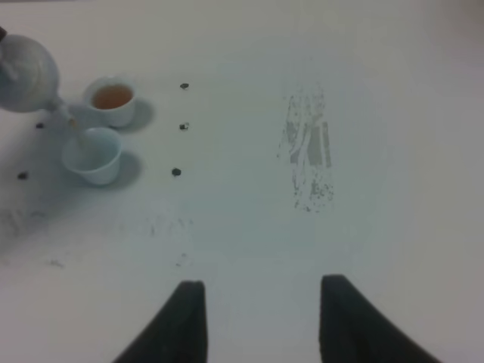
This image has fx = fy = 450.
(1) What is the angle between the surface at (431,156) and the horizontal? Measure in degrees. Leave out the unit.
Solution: 0
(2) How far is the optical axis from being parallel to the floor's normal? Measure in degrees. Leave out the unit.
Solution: 39
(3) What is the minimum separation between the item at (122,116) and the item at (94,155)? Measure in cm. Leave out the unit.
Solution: 2.7
